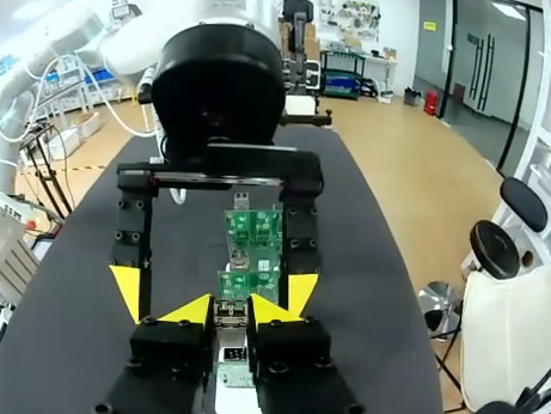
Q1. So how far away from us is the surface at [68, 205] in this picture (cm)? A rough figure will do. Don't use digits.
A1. one hundred thirty-two centimetres

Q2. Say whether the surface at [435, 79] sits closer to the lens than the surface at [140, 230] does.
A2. no

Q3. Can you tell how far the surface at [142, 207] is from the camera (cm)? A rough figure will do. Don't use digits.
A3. fourteen centimetres

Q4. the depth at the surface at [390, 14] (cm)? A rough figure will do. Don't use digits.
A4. three hundred five centimetres

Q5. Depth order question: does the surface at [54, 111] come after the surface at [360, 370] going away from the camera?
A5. yes

